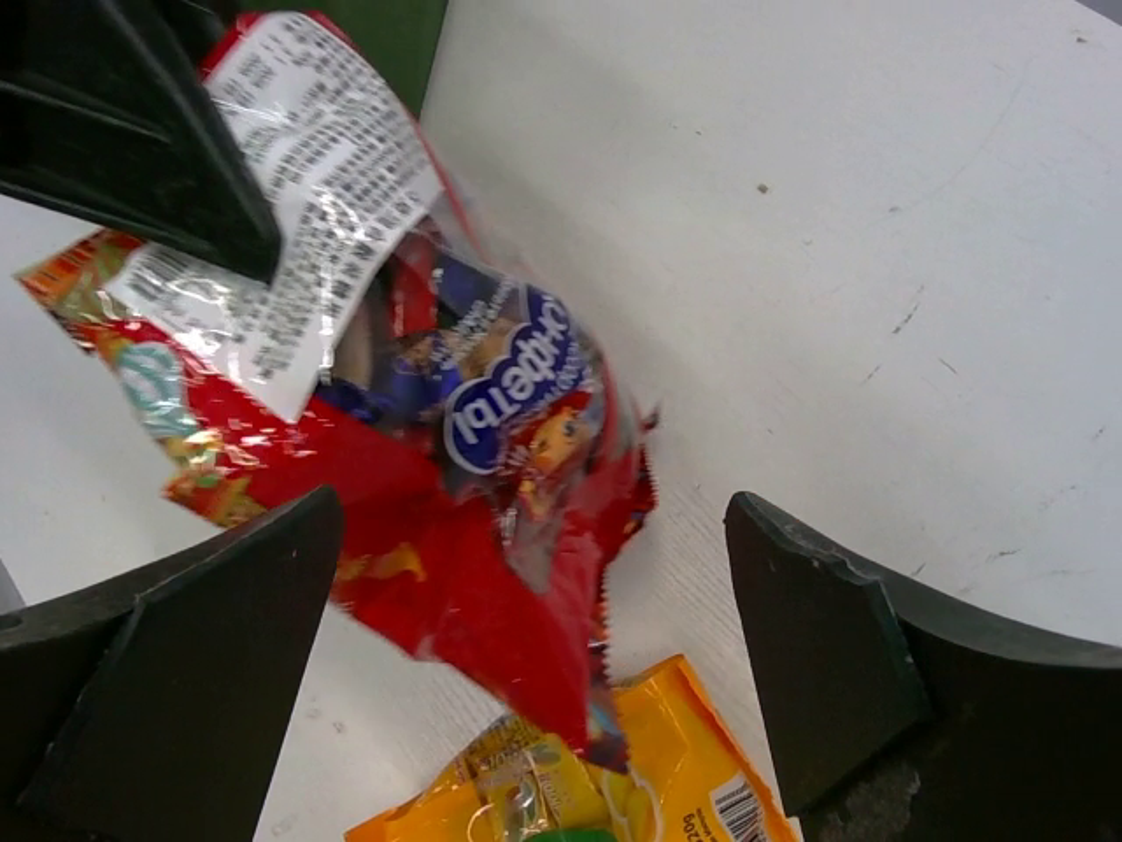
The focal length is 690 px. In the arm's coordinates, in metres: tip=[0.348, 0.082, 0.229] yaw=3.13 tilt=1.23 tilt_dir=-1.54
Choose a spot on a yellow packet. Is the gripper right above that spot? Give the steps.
Yellow packet: pixel (516, 788)
Spot straight below the gripper: (561, 546)
Offset right in the image ≈ -0.033 m
Offset up in the image ≈ -0.080 m
Image right, in the arm's axes = (cos(yaw), sin(yaw)) = (cos(3.13), sin(3.13)) = (-1.000, 0.012)
Image up, in the arm's axes = (-sin(yaw), cos(yaw)) = (-0.012, -1.000)
Move = offset right × image right + offset up × image up = -0.033 × (-1.000, 0.012) + (-0.080) × (-0.012, -1.000) = (0.034, 0.080) m
Target = tip + move = (0.348, 0.082) + (0.034, 0.080) = (0.382, 0.162) m
Distance to move = √(0.034² + 0.080²) = 0.087 m
Lined up (within 0.02 m)? 0.087 ≥ 0.02, so no
